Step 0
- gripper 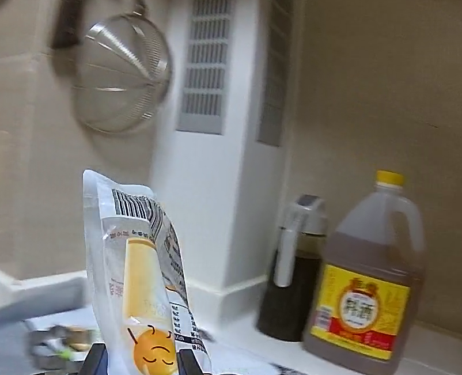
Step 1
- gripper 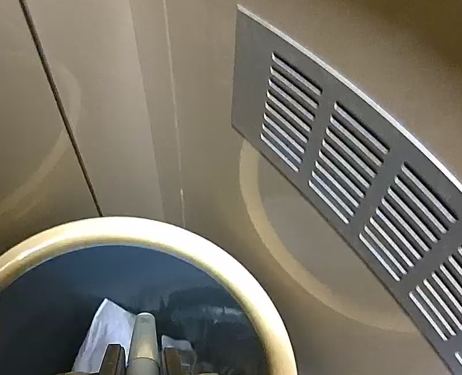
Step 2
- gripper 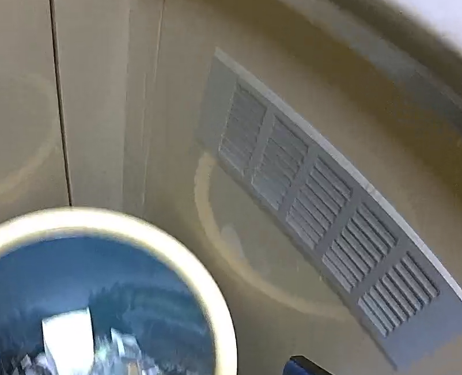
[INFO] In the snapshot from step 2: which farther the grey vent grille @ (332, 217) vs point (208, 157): Point (208, 157).
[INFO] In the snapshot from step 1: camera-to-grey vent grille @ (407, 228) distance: 19 cm.
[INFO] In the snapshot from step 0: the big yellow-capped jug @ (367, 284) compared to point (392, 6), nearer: The big yellow-capped jug @ (367, 284).
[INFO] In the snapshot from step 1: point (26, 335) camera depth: 38 cm.
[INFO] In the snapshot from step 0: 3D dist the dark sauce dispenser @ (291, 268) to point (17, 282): 35 cm.
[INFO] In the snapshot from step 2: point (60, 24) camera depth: 32 cm.
